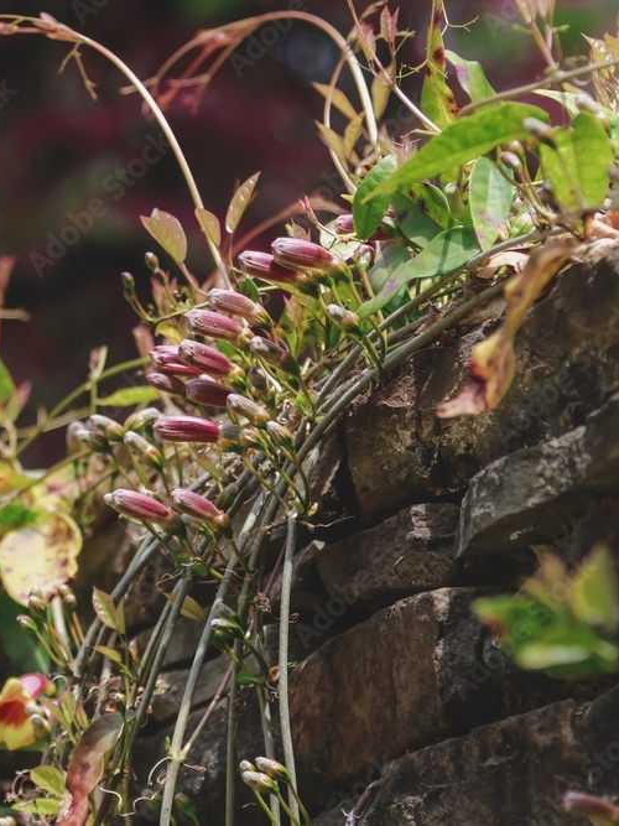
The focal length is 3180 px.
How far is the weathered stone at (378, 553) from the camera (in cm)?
104.1
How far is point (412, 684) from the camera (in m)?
1.025
